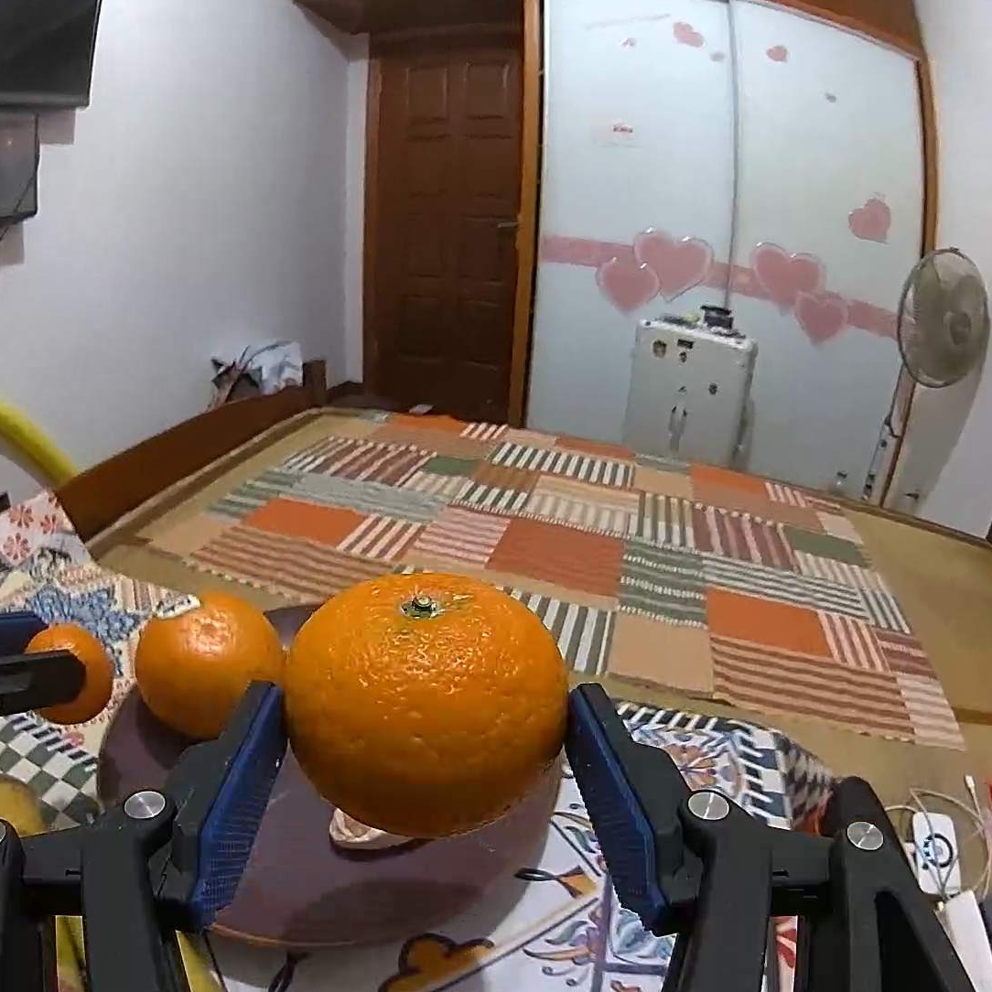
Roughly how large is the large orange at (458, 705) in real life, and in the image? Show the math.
True size ≈ 5.7 cm
Opposite edges: (285, 705), (566, 705)
Apparent size = 566 - 285 = 281 px
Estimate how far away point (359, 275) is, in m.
2.61
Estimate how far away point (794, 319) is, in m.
1.53
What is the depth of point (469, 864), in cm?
17.8
